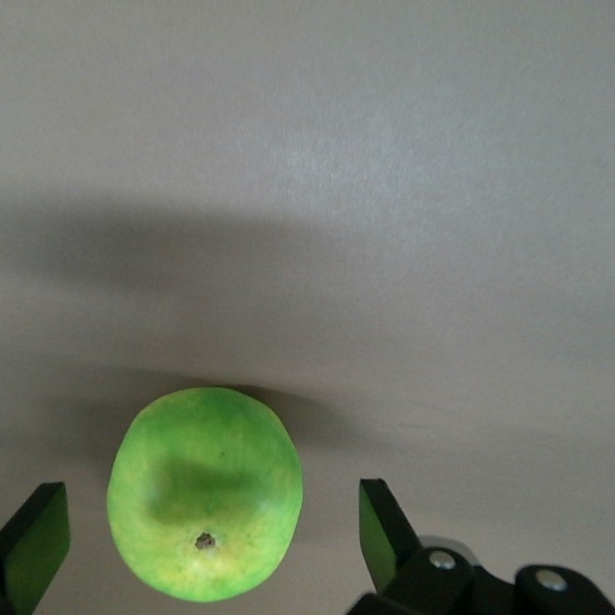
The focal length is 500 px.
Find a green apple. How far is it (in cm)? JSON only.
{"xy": [205, 492], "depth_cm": 16.7}
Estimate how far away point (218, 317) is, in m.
0.219
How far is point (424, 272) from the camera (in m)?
0.210
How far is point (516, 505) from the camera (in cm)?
23.0
